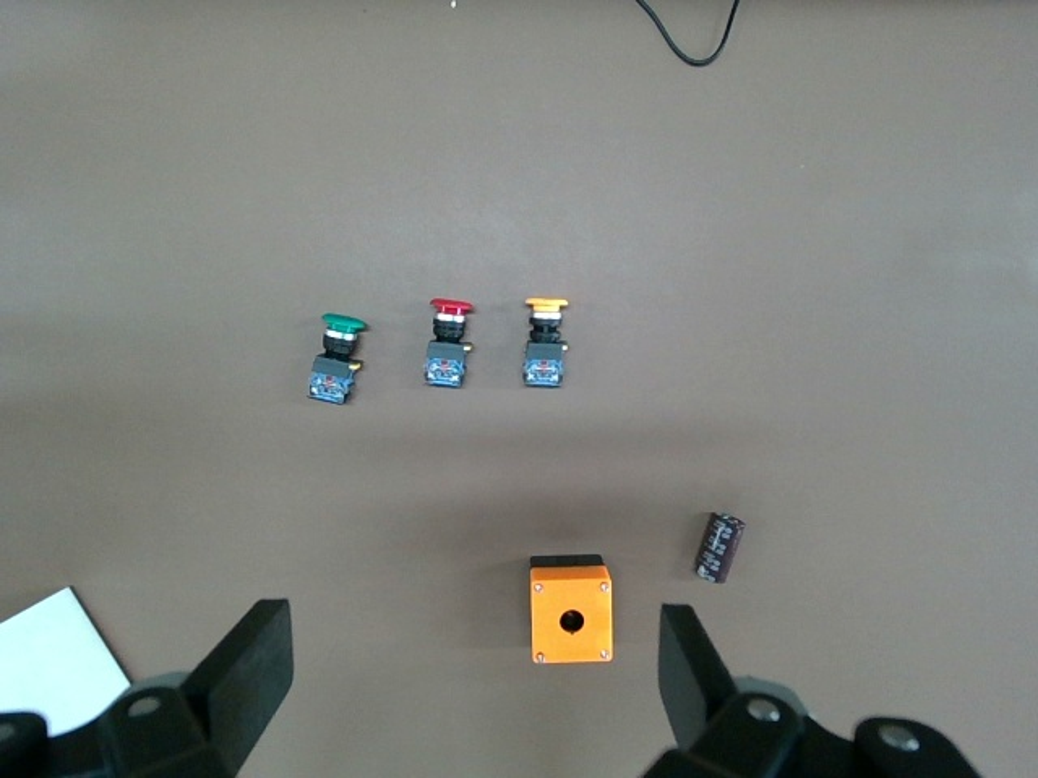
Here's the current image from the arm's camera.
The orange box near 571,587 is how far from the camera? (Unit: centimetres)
Estimated at 55.8 cm.
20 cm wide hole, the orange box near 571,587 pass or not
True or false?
True.
